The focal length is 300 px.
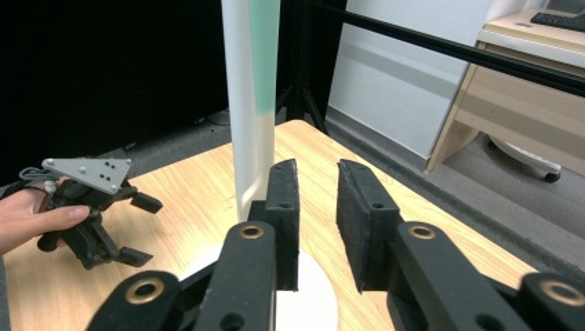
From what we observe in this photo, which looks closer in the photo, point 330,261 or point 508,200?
point 330,261

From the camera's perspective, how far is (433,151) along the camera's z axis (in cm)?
155.0

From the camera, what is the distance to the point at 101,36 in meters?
1.204

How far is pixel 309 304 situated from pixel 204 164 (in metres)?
0.341

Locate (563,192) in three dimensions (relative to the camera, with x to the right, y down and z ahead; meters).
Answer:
(1.410, 0.141, 1.545)

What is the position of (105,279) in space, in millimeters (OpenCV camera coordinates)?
(-246, 151, 393)

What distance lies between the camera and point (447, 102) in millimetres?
1390

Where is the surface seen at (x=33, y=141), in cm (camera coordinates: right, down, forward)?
(-108.3, -10.0, 124.8)

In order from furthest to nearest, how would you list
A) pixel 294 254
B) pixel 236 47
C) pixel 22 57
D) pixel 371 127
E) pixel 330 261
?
pixel 371 127 → pixel 22 57 → pixel 330 261 → pixel 236 47 → pixel 294 254

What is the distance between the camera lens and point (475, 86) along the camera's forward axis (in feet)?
4.271

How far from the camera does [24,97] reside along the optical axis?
3.760ft

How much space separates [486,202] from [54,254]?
1653 millimetres

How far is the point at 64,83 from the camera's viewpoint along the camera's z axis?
1208 millimetres

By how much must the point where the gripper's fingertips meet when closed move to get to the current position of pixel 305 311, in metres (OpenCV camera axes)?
(0.008, 0.173, 0.255)

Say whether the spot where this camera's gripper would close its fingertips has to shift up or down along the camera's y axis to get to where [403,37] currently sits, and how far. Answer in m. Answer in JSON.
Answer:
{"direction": "up", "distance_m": 0.485}

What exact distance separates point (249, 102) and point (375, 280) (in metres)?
0.135

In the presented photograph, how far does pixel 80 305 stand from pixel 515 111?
59.38 inches

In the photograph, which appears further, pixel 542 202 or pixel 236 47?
pixel 542 202

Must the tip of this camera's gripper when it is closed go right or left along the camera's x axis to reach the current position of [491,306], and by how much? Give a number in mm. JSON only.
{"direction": "right", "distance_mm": 23}

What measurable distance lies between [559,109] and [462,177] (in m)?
0.564

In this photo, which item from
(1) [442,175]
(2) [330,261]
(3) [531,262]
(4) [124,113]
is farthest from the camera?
(1) [442,175]

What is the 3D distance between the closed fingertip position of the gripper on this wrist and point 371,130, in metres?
1.766

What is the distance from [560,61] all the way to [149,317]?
1.380 meters

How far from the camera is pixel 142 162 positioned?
153.2cm

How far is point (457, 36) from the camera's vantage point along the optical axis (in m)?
1.248

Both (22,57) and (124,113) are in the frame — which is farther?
(124,113)

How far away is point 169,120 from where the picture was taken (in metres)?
1.616
